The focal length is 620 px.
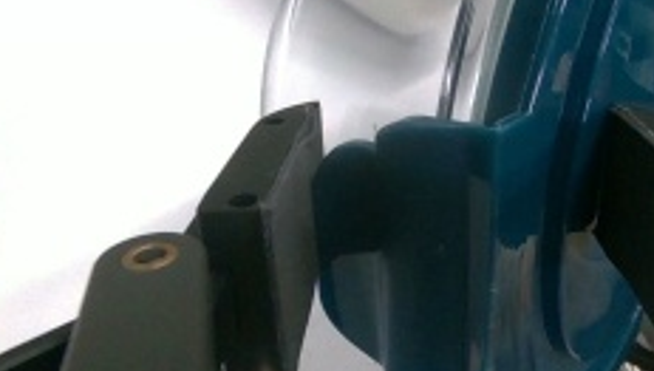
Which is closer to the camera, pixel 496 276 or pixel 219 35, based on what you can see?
pixel 496 276

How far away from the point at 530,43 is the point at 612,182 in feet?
0.111

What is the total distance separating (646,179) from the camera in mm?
91

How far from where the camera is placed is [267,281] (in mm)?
82

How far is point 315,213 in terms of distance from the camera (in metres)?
0.105

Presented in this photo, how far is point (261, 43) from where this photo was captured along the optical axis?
0.860 feet

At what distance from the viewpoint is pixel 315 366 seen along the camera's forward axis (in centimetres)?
22.2

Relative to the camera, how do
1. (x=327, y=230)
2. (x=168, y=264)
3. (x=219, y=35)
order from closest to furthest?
(x=168, y=264) → (x=327, y=230) → (x=219, y=35)

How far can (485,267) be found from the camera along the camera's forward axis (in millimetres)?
89

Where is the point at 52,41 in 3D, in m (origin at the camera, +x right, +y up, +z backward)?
(-0.086, 0.047, -0.211)

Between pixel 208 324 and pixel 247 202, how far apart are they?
0.069 ft

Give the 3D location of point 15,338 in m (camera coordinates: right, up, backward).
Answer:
(-0.080, -0.040, -0.176)

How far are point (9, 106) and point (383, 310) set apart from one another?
0.473 feet

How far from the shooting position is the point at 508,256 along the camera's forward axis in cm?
9.1

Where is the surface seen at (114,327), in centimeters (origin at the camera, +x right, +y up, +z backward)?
(-2.1, -1.5, -6.8)

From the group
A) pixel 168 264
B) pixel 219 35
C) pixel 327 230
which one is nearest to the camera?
pixel 168 264

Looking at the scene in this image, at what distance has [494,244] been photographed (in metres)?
0.088

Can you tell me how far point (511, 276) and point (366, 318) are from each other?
0.034m

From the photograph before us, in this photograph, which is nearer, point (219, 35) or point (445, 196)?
point (445, 196)

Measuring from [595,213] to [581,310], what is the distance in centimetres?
2.5

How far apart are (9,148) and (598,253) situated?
0.539 feet

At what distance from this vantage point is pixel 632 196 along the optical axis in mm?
96

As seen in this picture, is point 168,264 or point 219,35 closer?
point 168,264
